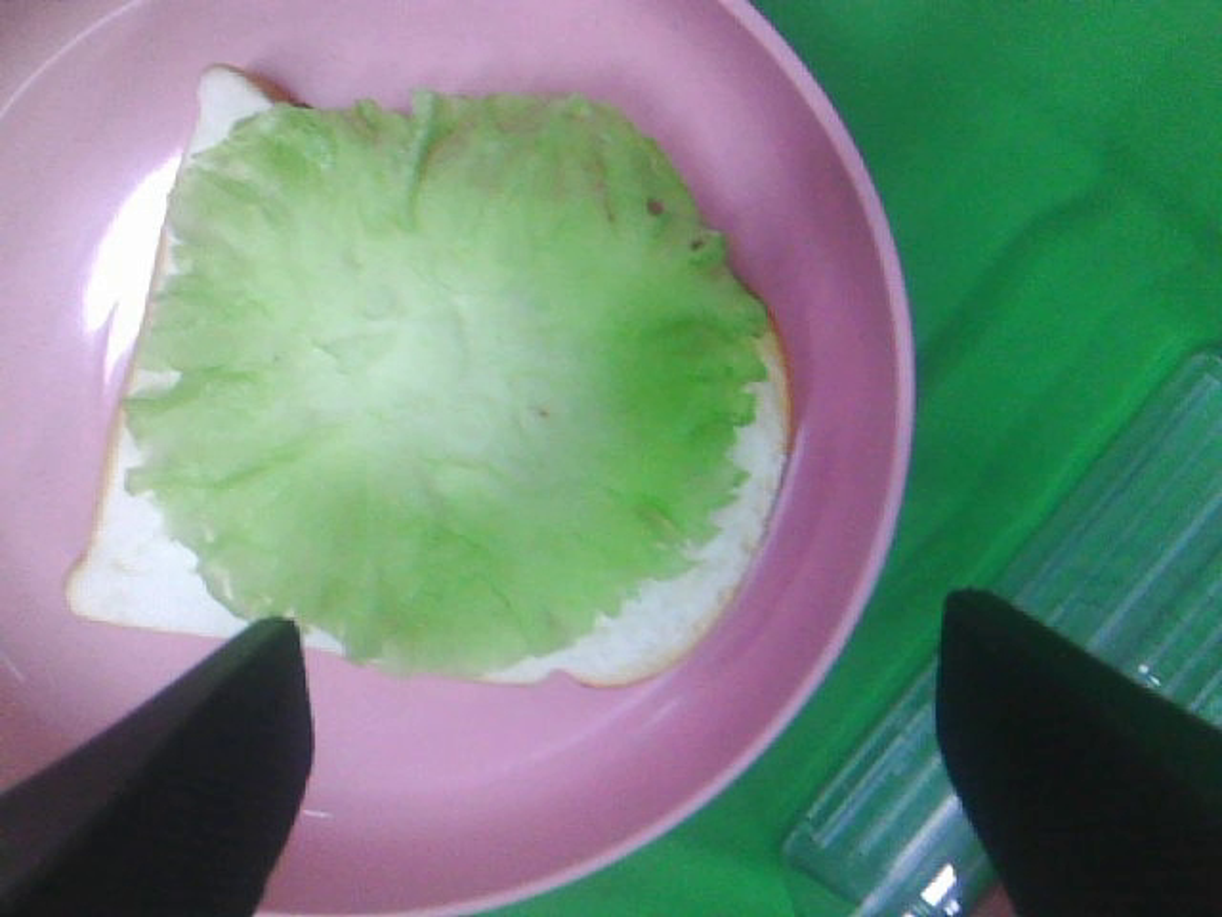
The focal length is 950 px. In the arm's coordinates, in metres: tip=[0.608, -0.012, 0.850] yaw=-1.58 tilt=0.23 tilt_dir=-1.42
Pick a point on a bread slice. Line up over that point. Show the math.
Bread slice: at (138, 577)
Where the gripper would land: (519, 459)
Error right in the image: about -0.072 m
Error up in the image: about -0.021 m
Image right, in the arm's axes = (cos(yaw), sin(yaw)) = (cos(-1.58), sin(-1.58)) = (-0.009, -1.000)
Image up, in the arm's axes = (-sin(yaw), cos(yaw)) = (1.000, -0.009)
Move = error right * image right + error up * image up = -0.072 * (-0.009, -1.000) + (-0.021) * (1.000, -0.009) = (-0.020, 0.072) m
Goal = tip + move = (0.608, -0.012) + (-0.020, 0.072) = (0.588, 0.060) m
Distance to move = sqrt((-0.020)^2 + 0.072^2) = 0.075 m
Already lined up (within 0.02 m)? 0.075 >= 0.02, so no
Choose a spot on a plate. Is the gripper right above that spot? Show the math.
Plate: at (461, 797)
Where the gripper would land: (519, 459)
Error right in the image: about -0.013 m
Error up in the image: about -0.086 m
Image right, in the arm's axes = (cos(yaw), sin(yaw)) = (cos(-1.58), sin(-1.58)) = (-0.009, -1.000)
Image up, in the arm's axes = (-sin(yaw), cos(yaw)) = (1.000, -0.009)
Move = error right * image right + error up * image up = -0.013 * (-0.009, -1.000) + (-0.086) * (1.000, -0.009) = (-0.086, 0.014) m
Goal = tip + move = (0.608, -0.012) + (-0.086, 0.014) = (0.522, 0.002) m
Distance to move = sqrt((-0.086)^2 + 0.014^2) = 0.087 m
Lined up (within 0.02 m)? 0.087 >= 0.02, so no
